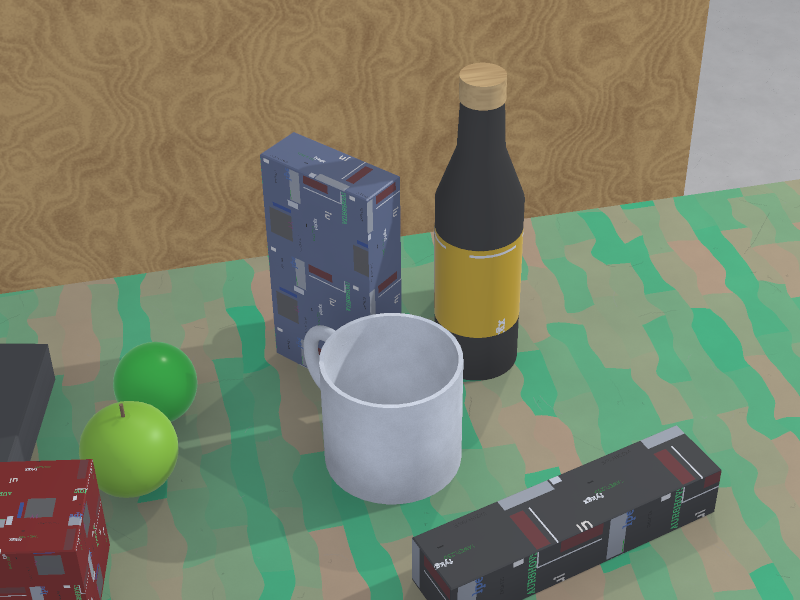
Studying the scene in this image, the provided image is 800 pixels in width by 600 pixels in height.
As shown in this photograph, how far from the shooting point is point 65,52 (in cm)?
131.4

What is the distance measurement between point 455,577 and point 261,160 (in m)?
0.302

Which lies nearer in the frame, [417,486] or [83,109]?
[417,486]

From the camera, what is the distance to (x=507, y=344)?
103.0cm

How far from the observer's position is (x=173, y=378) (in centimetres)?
97.6

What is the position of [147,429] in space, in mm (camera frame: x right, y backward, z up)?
(-160, -926, -82)

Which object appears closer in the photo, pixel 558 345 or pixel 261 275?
pixel 558 345

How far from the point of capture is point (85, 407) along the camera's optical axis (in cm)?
102.2

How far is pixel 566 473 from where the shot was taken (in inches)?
35.91

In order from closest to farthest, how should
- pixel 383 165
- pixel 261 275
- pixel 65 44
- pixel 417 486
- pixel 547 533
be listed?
1. pixel 547 533
2. pixel 417 486
3. pixel 261 275
4. pixel 65 44
5. pixel 383 165

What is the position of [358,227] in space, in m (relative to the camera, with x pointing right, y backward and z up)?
(-0.026, -0.933, 0.046)

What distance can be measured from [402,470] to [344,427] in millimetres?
47

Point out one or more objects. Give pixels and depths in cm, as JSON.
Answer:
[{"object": "box", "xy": [328, 239], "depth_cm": 95.8}, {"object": "mug", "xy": [382, 435], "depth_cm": 90.9}]

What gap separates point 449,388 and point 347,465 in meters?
0.088

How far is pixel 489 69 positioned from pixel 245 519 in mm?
326

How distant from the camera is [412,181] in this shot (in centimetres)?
148.7

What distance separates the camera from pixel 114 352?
3.503 feet

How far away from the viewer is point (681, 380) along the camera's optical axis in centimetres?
103.7
